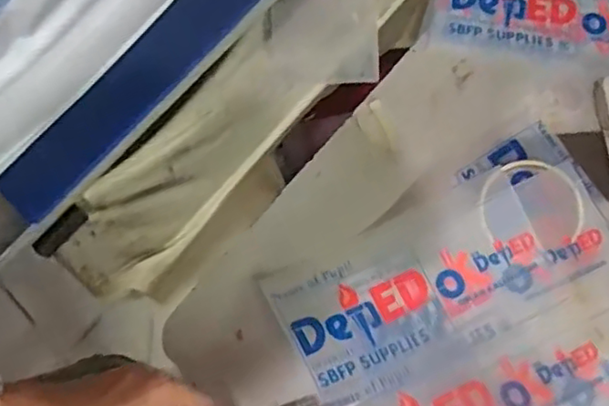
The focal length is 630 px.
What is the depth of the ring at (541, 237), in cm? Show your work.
Opposite edges: (478, 205), (584, 205)
Actual span ≈ 9.2 cm
Apparent span = 584 - 478 = 106 px
Depth = focal length * actual span / apparent span = 630 * 9.2 / 106 = 54.7 cm
